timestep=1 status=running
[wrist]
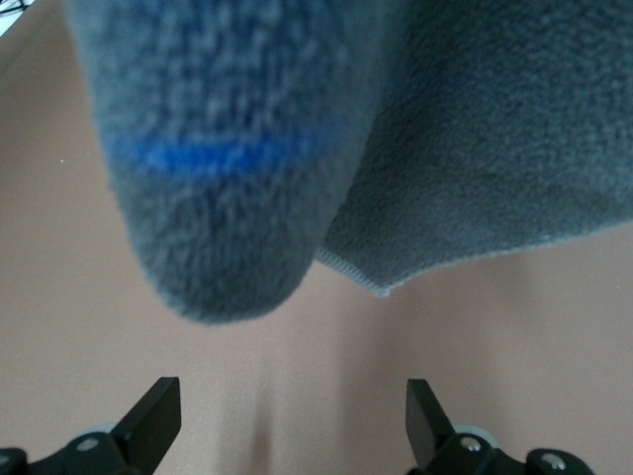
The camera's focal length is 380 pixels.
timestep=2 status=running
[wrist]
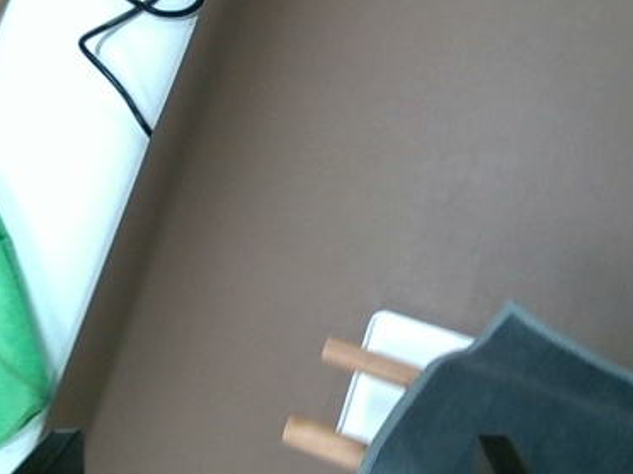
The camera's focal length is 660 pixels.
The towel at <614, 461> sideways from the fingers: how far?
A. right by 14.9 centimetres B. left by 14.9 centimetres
A
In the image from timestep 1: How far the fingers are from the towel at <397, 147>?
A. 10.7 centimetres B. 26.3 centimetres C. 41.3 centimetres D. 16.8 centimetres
A
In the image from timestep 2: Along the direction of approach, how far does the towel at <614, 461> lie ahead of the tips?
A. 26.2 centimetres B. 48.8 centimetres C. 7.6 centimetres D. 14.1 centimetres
D
